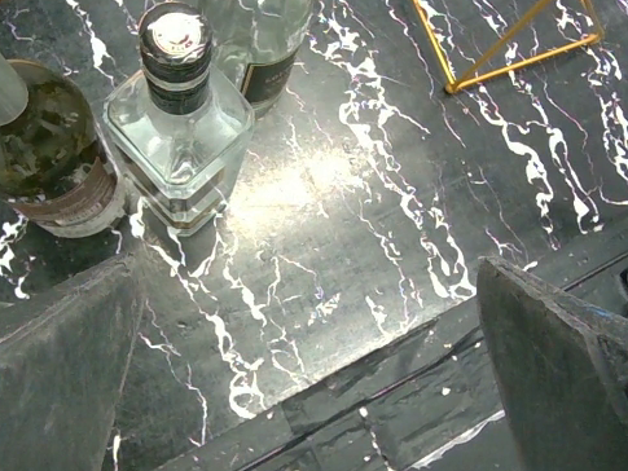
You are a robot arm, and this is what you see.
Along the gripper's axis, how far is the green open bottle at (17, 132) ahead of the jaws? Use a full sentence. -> The forward distance from the fingertips along the tool axis to the green open bottle at (17, 132) is 113 millimetres.
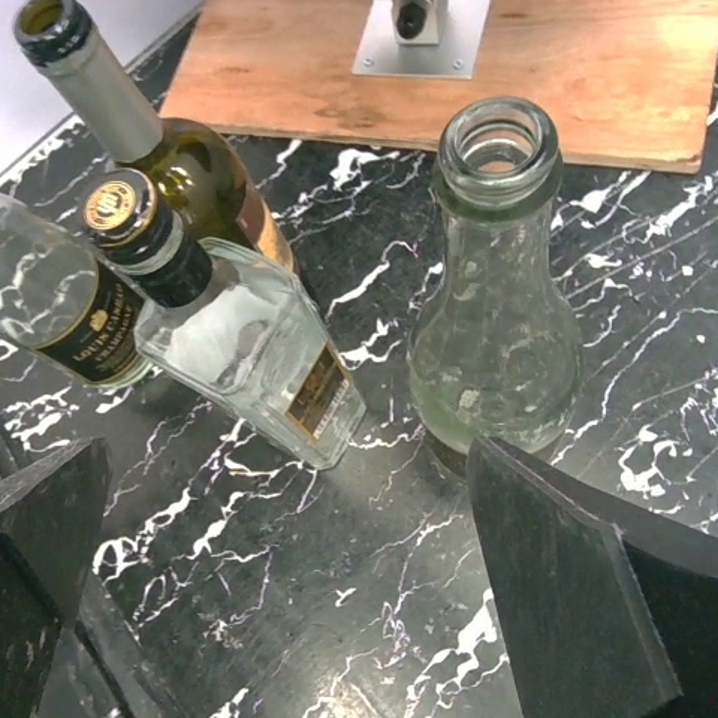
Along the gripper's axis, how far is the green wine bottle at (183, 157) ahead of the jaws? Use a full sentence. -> The forward distance from the fingertips along the tool axis to the green wine bottle at (183, 157) is 187 millimetres.
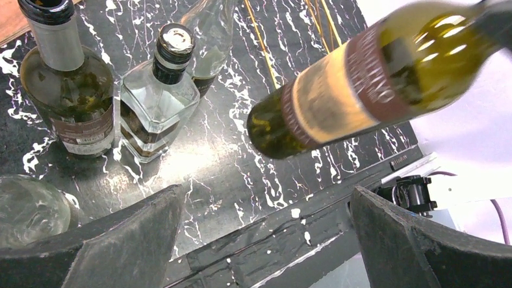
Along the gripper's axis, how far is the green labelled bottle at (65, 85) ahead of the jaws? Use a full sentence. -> The forward distance from the fingertips along the tool axis to the green labelled bottle at (65, 85) is 123 millimetres.
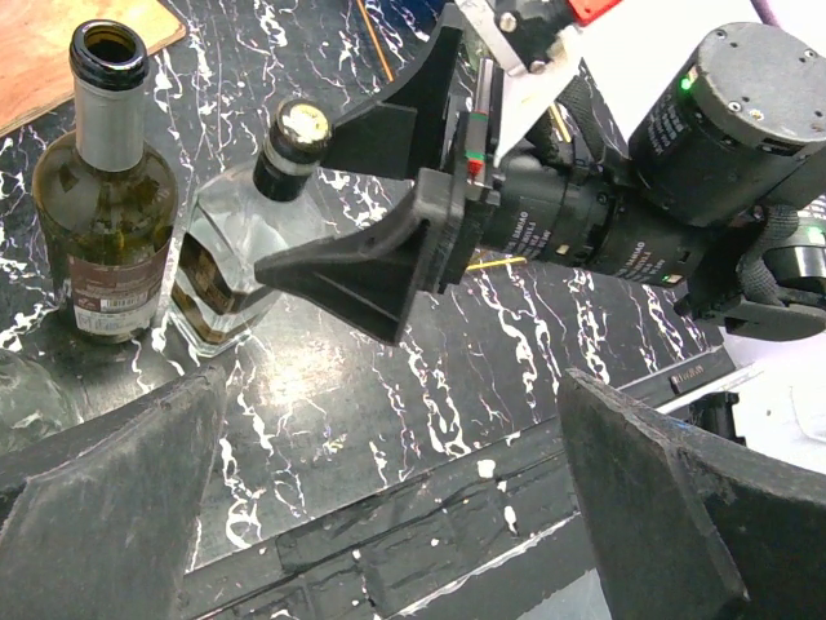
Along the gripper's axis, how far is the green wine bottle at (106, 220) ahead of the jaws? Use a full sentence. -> The forward distance from the fingertips along the tool axis to the green wine bottle at (106, 220) is 144 millimetres.
